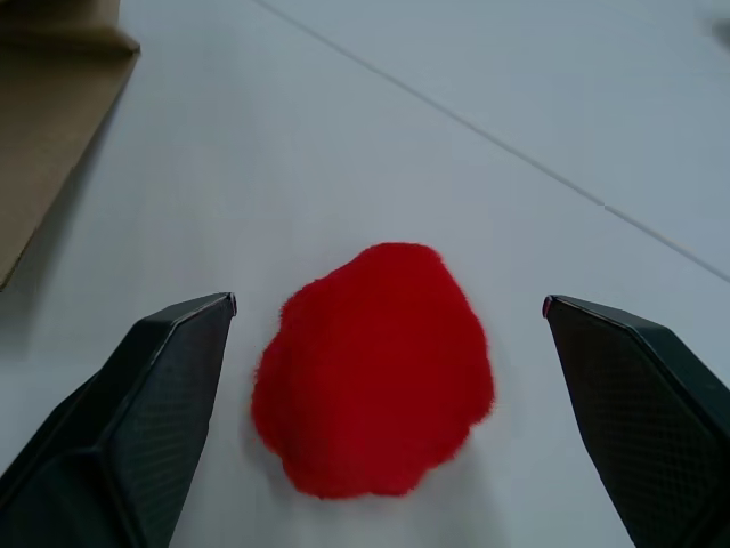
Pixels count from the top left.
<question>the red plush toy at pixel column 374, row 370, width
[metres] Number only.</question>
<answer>0.070</answer>
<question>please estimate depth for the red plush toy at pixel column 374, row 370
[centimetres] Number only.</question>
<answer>10.9</answer>
